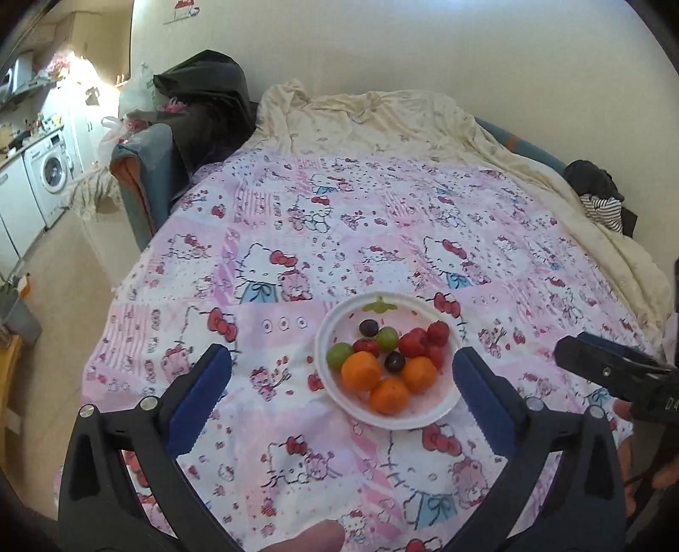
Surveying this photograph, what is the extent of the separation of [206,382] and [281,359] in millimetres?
224

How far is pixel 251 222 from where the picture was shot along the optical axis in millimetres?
464

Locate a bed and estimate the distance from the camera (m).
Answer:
[382,221], 0.539 m

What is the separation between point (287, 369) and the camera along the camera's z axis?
28.8 centimetres

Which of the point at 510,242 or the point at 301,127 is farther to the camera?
the point at 301,127

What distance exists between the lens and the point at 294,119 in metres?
1.128

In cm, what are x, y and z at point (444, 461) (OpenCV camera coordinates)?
(11.4, 20.7, 21.4)

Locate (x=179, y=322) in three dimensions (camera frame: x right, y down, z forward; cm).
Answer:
(-20.6, 6.3, 28.2)

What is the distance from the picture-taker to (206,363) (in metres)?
0.089

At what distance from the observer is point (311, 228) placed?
491 millimetres

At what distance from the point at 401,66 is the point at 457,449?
70.28 inches

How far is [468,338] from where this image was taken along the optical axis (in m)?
0.348

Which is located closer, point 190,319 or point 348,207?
point 190,319

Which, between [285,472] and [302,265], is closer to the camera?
[285,472]

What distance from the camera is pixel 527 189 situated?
0.776m

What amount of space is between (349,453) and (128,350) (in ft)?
0.961

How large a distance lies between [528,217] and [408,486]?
0.818 meters

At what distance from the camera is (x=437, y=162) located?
95.9 cm
